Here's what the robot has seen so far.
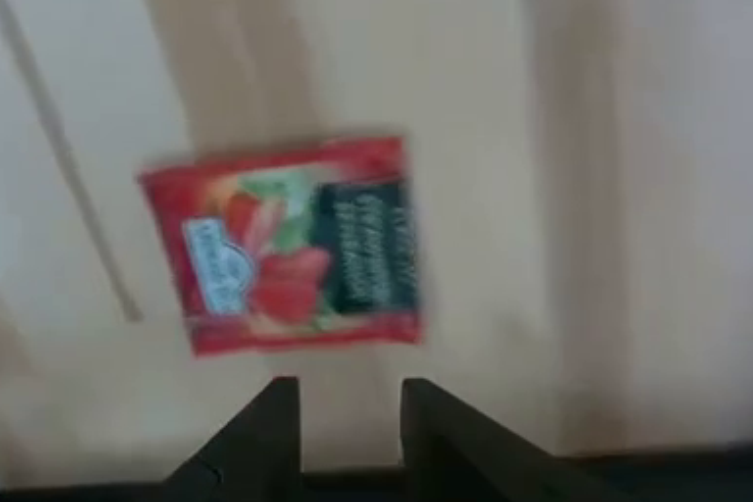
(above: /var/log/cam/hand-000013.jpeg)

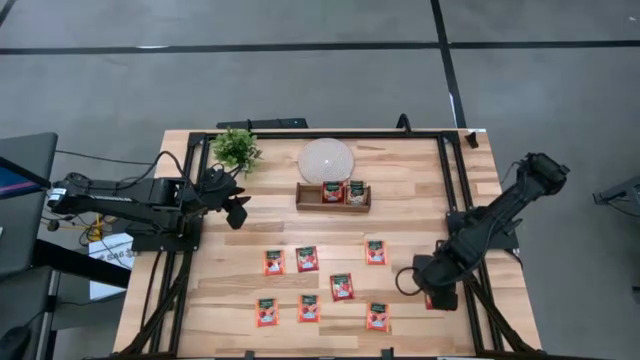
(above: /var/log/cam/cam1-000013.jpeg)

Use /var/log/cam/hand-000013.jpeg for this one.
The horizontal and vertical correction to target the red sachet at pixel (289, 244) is 0.011 metres left and 0.002 metres up.
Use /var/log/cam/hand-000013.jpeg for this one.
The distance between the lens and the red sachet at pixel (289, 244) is 0.189 metres.
